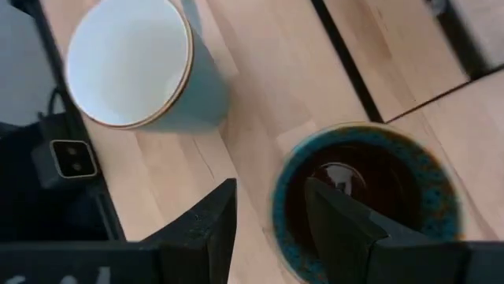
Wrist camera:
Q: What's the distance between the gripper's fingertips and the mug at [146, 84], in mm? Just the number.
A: 107
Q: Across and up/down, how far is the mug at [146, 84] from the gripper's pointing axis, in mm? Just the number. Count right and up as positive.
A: (-76, 34)
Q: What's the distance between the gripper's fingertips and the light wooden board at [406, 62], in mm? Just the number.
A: 212
